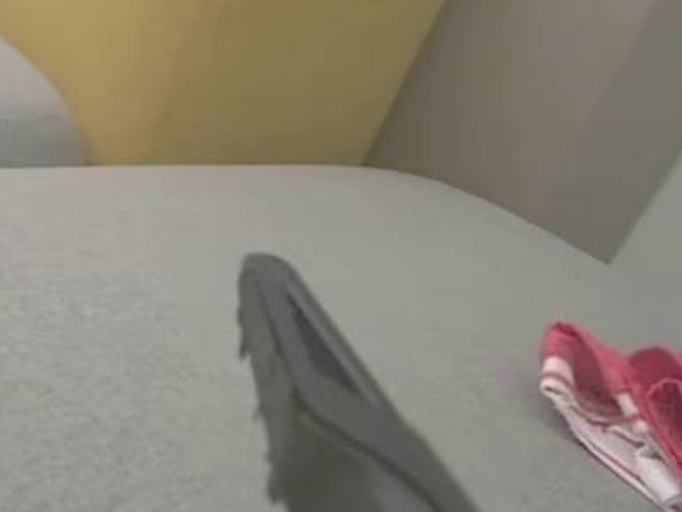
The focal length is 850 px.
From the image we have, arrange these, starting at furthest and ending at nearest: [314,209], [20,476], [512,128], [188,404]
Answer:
[512,128] → [314,209] → [188,404] → [20,476]

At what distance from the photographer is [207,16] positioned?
646 mm

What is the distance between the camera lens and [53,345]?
27.8 centimetres

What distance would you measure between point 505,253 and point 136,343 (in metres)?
0.338

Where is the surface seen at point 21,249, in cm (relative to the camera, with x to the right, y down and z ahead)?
(-12.6, -0.2, 32.8)

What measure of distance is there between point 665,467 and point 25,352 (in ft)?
0.826

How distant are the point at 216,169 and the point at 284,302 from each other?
465mm

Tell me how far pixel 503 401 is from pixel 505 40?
504 mm

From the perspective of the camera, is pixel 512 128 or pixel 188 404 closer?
pixel 188 404

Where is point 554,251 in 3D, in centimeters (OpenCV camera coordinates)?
(13.7, -0.4, 64.7)

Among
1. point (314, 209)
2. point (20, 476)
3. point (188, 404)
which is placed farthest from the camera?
point (314, 209)

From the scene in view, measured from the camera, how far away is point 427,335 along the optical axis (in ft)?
1.354

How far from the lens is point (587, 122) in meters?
0.795

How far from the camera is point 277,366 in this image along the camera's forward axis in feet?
0.295

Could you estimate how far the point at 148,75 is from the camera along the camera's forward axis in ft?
2.177

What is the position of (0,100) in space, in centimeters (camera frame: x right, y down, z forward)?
(-23.9, -11.3, 57.7)

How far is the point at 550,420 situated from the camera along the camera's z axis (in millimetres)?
394

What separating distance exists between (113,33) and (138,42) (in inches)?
1.05

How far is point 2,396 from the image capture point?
0.244m

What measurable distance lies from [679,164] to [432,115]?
293 millimetres

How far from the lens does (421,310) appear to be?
1.436 feet

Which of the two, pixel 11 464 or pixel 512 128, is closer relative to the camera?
pixel 11 464
